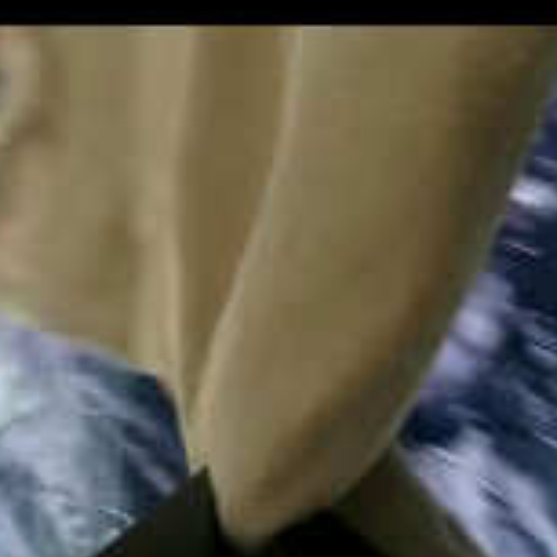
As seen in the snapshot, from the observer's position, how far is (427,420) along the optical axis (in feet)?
1.063

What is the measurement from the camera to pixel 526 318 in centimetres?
29.0

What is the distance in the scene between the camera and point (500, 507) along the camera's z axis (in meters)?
0.314

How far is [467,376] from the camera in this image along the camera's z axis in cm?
30.9

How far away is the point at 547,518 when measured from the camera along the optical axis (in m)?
0.303

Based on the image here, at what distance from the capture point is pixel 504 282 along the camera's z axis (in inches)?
11.48

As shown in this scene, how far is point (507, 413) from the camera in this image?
0.303 meters

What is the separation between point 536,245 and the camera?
0.282 m

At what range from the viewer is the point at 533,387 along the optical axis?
0.295 m
